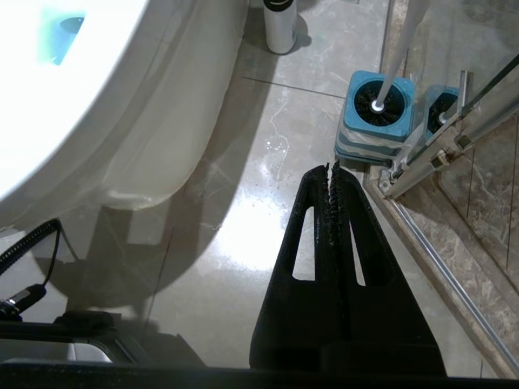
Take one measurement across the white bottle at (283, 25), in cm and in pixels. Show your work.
Actual span ≈ 5.7 cm
Edge pixels: (265, 27), (295, 25)
Apparent span = √((295 − 265)² + (27 − 25)²) = 30 px
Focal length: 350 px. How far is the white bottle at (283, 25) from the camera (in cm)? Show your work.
Depth = focal length × actual span ÷ apparent span = 350 × 5.7 ÷ 30 = 66.5 cm
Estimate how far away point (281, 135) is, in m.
0.701
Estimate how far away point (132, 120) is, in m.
0.378
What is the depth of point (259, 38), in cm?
74.6
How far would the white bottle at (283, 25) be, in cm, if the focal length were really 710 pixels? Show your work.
Depth = focal length × actual span ÷ apparent span = 710 × 5.7 ÷ 30 = 134.9 cm
